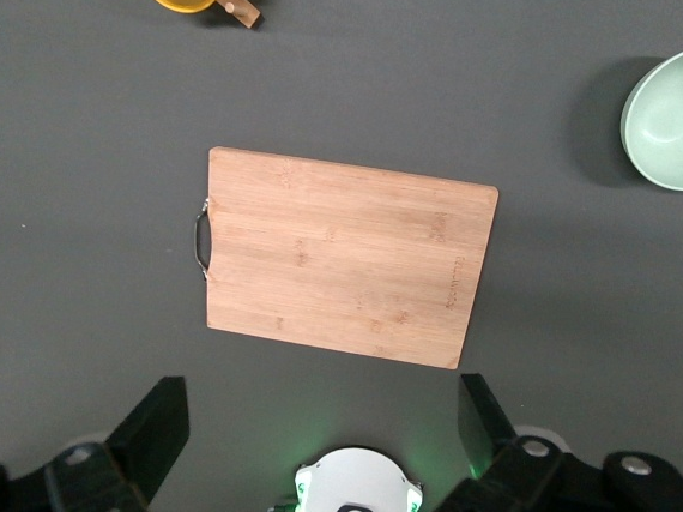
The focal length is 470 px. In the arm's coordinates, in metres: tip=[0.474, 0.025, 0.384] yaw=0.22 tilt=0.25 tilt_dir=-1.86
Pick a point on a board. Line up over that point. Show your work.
Board: pixel (334, 257)
Where the gripper would land: (384, 184)
Gap right in the image: about -0.059 m
Gap up in the image: about -0.088 m
Image right, in the arm's axes = (cos(yaw), sin(yaw)) = (cos(0.22), sin(0.22)) = (0.976, 0.218)
Image up, in the arm's axes = (-sin(yaw), cos(yaw)) = (-0.218, 0.976)
Move = gap right * image right + gap up * image up = -0.059 * (0.976, 0.218) + (-0.088) * (-0.218, 0.976) = (-0.038, -0.099) m
New position = tip + move = (0.474, 0.025) + (-0.038, -0.099) = (0.436, -0.074) m
Length of the move = sqrt((-0.038)^2 + (-0.099)^2) = 0.106 m
Lined up already (within 0.02 m)? 0.106 >= 0.02, so no
